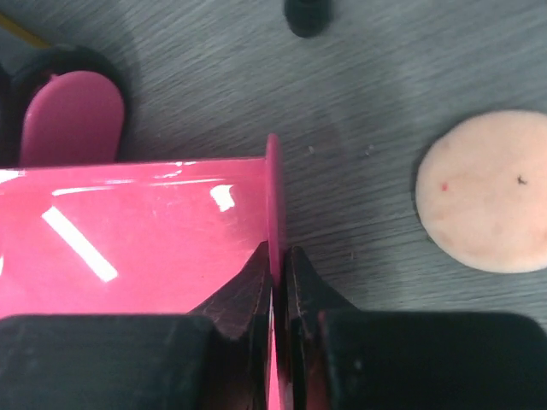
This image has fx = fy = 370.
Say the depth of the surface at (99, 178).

15.9 cm

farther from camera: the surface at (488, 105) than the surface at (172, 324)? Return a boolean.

true

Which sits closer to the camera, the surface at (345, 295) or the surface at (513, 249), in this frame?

the surface at (513, 249)

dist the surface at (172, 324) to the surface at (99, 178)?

14.2 cm

